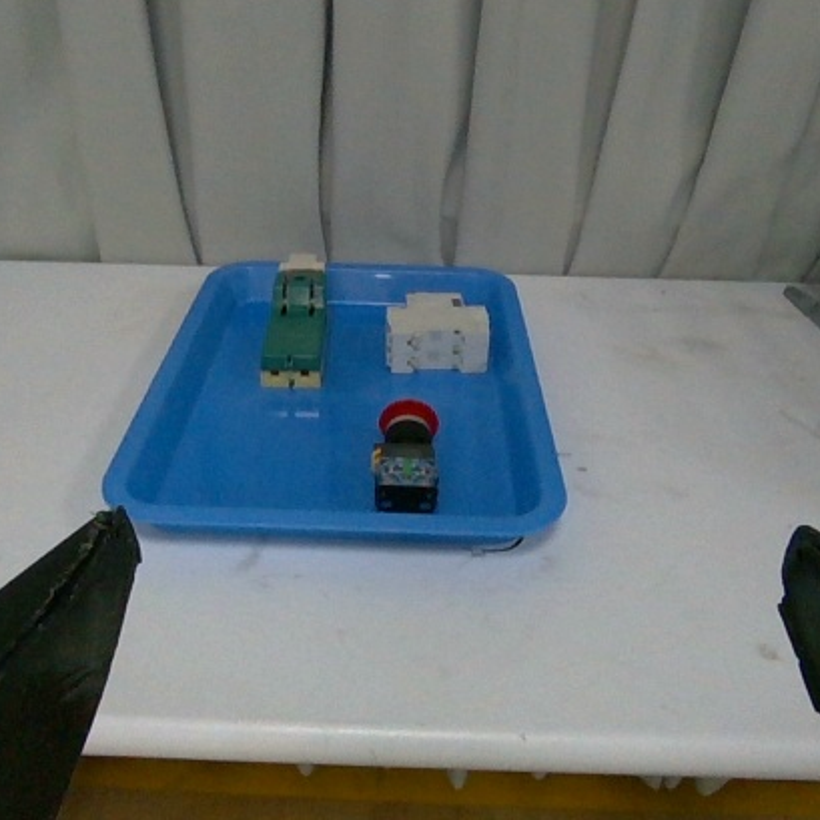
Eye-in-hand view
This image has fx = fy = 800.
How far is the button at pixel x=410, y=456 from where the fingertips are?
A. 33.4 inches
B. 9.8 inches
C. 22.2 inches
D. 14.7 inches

D.

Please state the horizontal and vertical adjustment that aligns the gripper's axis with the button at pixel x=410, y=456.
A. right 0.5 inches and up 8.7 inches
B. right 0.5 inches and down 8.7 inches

B.

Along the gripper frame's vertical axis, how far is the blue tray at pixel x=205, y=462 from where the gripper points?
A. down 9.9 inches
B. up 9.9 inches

A.

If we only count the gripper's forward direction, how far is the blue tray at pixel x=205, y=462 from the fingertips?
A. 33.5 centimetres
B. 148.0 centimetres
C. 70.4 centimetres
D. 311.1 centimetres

A.

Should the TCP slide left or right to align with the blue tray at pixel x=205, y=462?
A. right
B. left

B.

